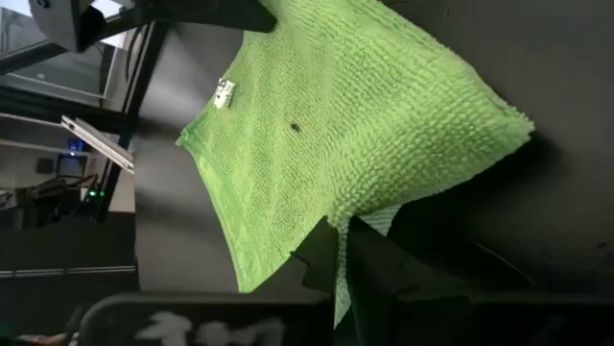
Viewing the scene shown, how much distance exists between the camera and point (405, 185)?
9.8 cm

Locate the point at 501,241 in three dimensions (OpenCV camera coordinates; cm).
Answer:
(5.6, 1.9, 9.0)

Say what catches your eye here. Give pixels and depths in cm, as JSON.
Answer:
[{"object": "small white tag", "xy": [224, 93], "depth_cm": 24.6}]

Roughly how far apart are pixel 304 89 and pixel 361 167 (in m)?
0.085

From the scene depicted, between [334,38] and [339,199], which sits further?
[334,38]

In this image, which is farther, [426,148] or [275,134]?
[275,134]

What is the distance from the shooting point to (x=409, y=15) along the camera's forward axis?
0.406 ft

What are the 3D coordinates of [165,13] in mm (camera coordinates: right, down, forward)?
(-87, -98, 188)

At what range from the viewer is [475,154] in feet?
0.300

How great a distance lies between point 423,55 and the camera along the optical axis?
4.17 inches

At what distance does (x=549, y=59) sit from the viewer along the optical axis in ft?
0.281

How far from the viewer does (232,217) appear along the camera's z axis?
0.713 feet

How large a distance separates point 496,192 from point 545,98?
0.029 meters

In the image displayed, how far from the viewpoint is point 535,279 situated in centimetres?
8.3

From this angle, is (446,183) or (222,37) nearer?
(446,183)

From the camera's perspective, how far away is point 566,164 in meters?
0.080

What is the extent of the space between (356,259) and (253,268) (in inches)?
4.71
